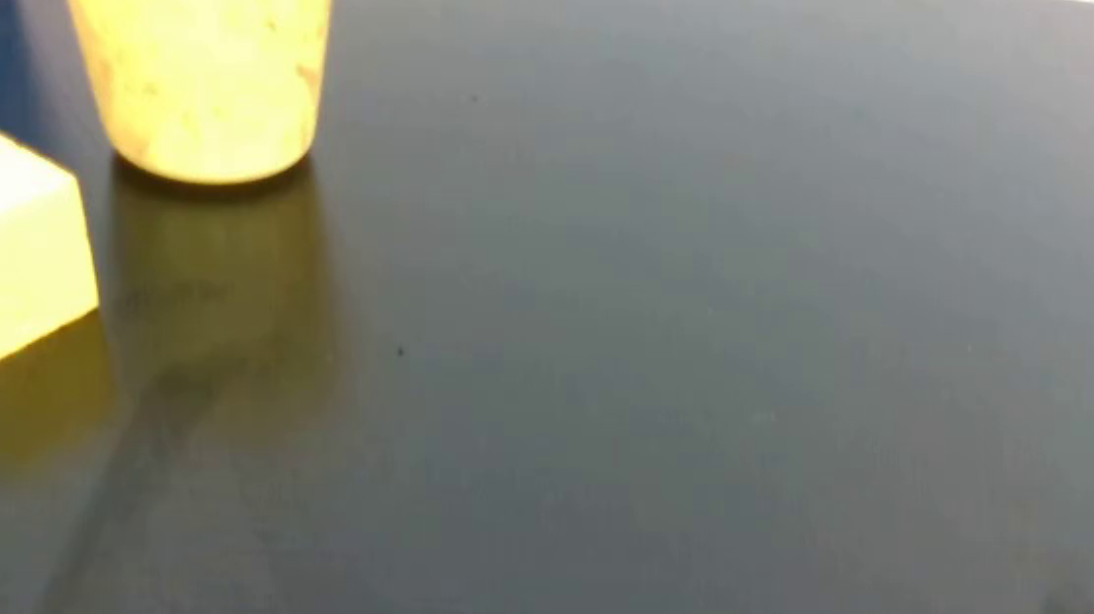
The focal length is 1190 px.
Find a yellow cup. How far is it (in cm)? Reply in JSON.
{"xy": [201, 26], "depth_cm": 32.1}
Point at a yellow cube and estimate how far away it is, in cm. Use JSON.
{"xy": [32, 268], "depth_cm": 26.6}
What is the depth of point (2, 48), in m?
0.386
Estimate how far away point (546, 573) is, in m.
0.242
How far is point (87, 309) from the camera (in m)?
0.286
